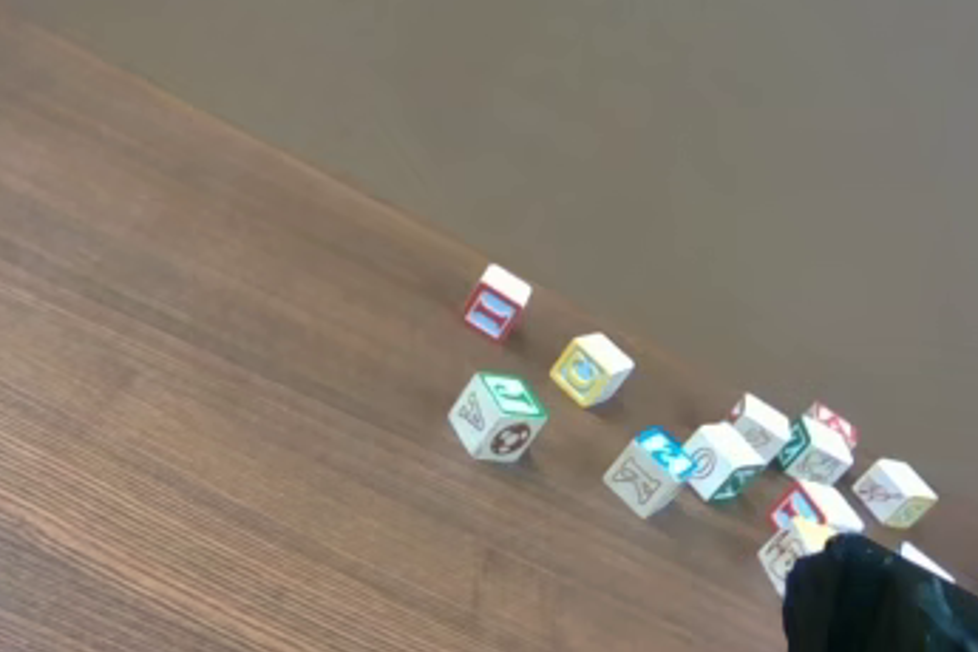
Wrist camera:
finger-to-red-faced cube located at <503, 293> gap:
443 mm
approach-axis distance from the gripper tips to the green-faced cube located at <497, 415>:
281 mm
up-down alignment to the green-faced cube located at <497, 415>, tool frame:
down: 182 mm
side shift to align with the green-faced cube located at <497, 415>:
right: 56 mm
